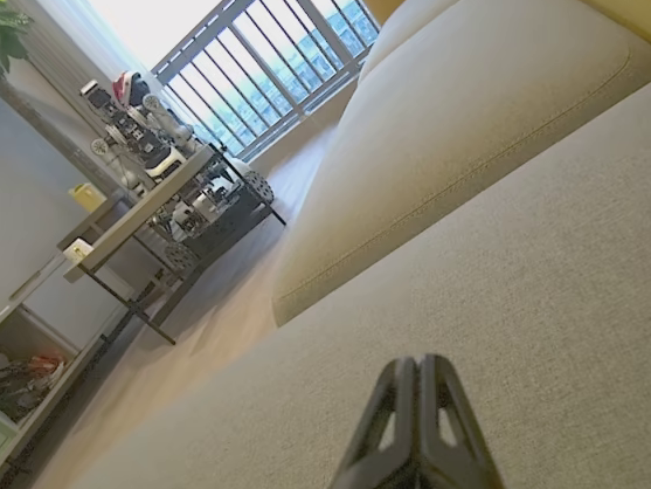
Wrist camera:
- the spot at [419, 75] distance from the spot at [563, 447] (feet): 3
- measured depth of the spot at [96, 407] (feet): 8
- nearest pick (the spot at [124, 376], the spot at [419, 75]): spot at [419, 75]
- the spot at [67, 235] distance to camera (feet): 11
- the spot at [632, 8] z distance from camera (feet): 2
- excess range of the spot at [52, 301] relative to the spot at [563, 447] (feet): 8
